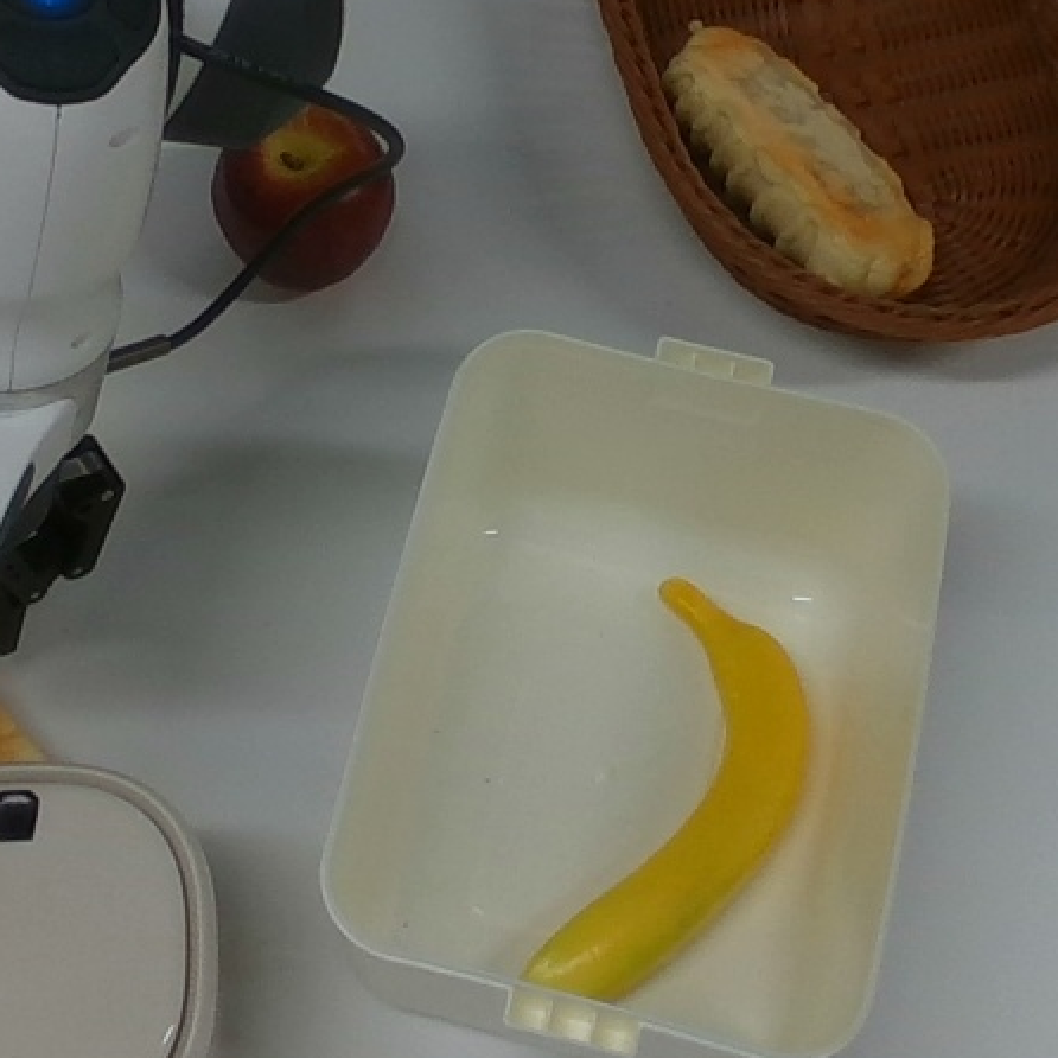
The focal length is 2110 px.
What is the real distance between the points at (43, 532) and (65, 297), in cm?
22.4
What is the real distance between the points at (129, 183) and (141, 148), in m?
0.012
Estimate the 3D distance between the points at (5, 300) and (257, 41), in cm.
12.8
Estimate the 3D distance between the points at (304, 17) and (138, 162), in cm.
10.7
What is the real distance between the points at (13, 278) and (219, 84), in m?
0.116
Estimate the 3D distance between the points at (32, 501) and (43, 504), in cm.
1.3
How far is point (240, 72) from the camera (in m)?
0.689
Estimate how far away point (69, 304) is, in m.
0.638
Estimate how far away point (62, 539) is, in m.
0.837
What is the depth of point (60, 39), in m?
0.576
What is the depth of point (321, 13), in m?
0.695
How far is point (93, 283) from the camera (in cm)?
63.4
